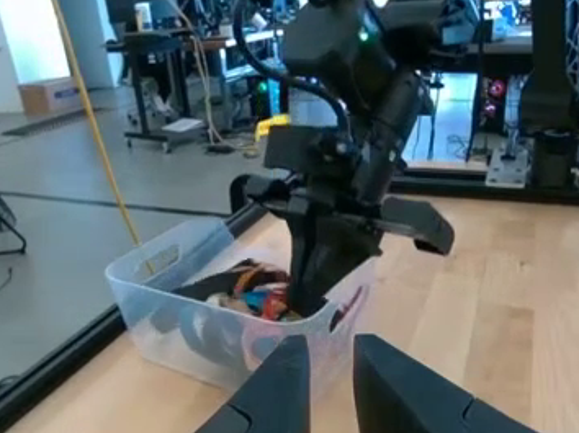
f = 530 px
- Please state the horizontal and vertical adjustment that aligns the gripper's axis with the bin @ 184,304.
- 7.5 cm left / 9.8 cm down
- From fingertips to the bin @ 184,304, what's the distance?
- 26.3 cm
